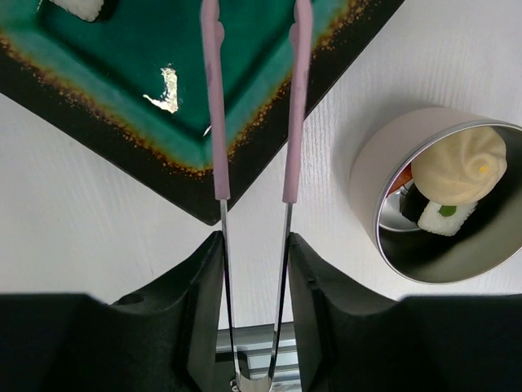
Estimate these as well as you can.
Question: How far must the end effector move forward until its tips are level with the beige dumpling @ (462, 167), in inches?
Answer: 2.3 inches or so.

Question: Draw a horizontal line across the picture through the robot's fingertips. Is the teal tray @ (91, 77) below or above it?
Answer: The teal tray @ (91, 77) appears above the robot's fingertips in the picture.

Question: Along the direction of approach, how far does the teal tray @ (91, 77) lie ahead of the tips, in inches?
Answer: 4.1 inches along the approach axis.

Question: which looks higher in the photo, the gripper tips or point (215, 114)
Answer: Point (215, 114) is higher in the photo.

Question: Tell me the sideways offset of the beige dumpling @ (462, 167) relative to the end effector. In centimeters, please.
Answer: Roughly 12.5 centimeters right.

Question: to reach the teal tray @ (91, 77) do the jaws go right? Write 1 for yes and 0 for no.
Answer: 0

